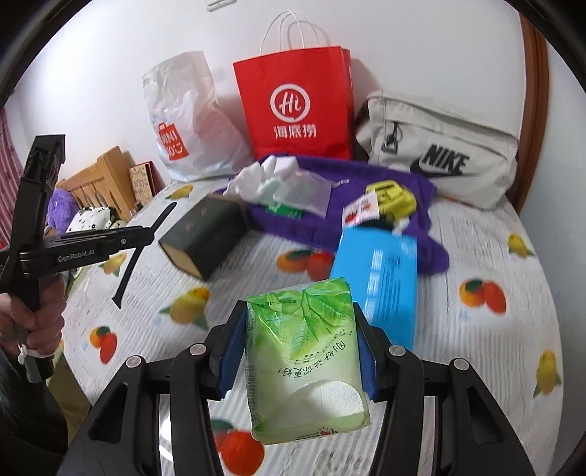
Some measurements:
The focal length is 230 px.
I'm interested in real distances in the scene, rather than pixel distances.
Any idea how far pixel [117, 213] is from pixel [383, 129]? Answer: 1253 millimetres
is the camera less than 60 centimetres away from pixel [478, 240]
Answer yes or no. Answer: yes
